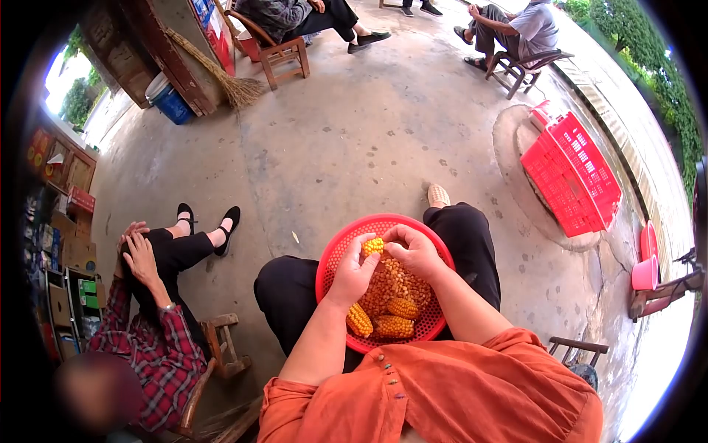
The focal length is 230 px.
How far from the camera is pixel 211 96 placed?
1102mm

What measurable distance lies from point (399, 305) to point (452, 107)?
1241 millimetres

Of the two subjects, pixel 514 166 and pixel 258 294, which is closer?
pixel 258 294

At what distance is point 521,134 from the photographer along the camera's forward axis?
114.7cm

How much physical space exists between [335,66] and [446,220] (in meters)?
1.389

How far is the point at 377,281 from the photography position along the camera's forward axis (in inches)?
19.63

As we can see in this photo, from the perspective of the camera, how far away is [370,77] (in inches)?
51.88

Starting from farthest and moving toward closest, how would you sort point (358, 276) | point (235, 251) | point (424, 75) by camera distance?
point (424, 75)
point (235, 251)
point (358, 276)

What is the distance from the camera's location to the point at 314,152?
1072 millimetres

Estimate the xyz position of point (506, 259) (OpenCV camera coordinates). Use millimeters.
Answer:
(676, 214, 937)

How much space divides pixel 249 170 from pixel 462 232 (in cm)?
103.7

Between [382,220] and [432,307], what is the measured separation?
0.782 feet

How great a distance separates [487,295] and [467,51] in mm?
2130

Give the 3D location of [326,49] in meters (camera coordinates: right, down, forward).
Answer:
(-0.327, -1.332, 1.452)

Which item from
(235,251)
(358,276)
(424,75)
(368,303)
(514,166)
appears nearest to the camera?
(358,276)

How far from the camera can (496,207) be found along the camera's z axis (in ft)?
3.315

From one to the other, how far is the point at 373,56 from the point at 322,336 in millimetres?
1748

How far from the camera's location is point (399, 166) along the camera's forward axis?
1057mm

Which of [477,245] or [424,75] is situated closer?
[477,245]

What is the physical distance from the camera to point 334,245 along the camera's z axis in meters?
0.477

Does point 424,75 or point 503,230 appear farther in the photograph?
point 424,75

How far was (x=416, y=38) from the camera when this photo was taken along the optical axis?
62.09 inches

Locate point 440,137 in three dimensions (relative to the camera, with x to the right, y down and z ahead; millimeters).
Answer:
(395, -415, 1130)
